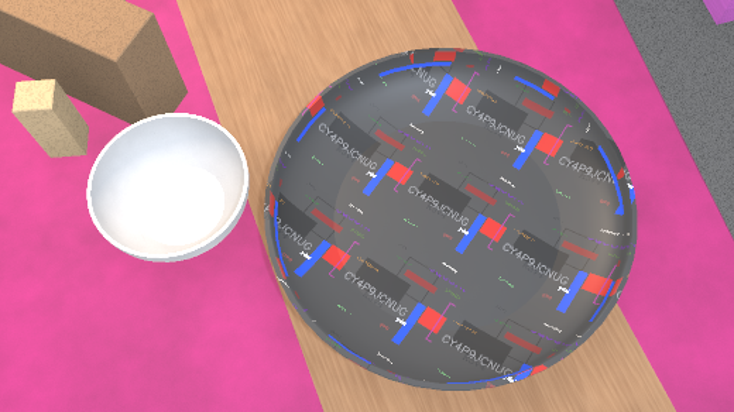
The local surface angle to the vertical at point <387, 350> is 64°.
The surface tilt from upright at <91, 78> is 0°.
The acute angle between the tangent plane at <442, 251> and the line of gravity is 90°.
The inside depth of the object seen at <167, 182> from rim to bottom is 37 millimeters.
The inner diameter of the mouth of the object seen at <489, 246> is 246 millimeters.
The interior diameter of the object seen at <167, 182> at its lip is 104 millimeters.
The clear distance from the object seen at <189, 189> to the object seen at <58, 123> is 34 millimeters.
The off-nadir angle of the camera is 24°.
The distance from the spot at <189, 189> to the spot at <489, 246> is 220 millimeters.
